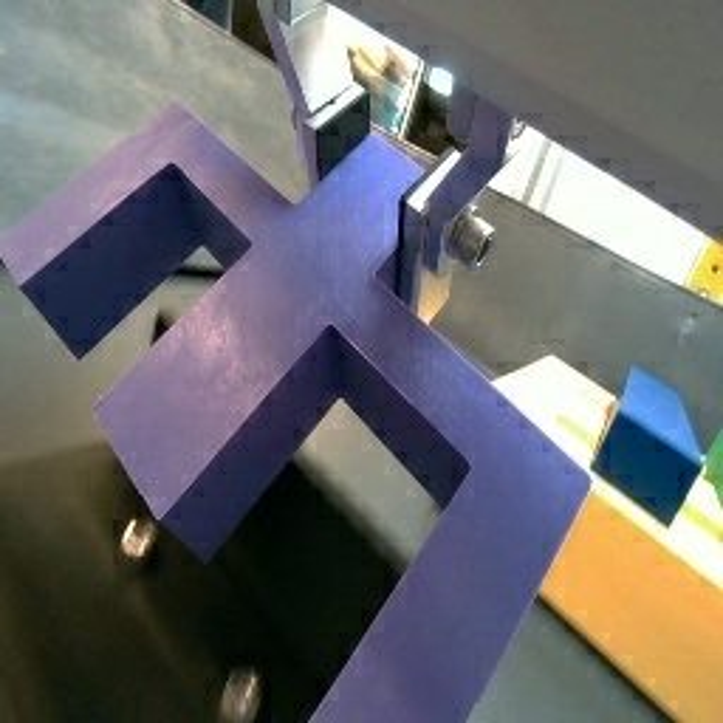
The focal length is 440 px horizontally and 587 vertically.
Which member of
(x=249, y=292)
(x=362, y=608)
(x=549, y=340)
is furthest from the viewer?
(x=549, y=340)

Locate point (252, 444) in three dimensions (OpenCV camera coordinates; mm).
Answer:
(-25, 15, 108)

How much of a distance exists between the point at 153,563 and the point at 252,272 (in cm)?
7.9

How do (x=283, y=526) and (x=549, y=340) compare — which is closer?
(x=283, y=526)

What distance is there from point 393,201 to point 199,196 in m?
0.061

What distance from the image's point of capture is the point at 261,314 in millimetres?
112

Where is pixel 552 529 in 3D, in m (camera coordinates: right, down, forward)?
(0.039, 0.025, 0.087)

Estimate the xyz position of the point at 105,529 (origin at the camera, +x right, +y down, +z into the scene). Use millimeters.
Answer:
(-80, 41, 142)

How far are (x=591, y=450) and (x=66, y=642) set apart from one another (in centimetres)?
24.8

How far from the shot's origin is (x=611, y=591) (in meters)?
0.201

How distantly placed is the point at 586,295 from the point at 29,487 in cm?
49.6

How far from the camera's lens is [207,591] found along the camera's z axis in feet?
0.459

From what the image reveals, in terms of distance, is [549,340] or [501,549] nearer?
[501,549]

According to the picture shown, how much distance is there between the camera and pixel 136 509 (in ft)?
0.502

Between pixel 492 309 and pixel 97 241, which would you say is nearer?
pixel 97 241

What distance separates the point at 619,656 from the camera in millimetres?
201

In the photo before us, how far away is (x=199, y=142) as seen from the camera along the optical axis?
0.142 m

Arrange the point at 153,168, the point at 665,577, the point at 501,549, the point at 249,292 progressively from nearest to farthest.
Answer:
the point at 501,549
the point at 249,292
the point at 153,168
the point at 665,577

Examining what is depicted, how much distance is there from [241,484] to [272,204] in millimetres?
60

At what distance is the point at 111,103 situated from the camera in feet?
1.069

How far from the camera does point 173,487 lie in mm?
96

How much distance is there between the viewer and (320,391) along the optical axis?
0.120 m

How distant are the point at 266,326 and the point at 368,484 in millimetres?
143
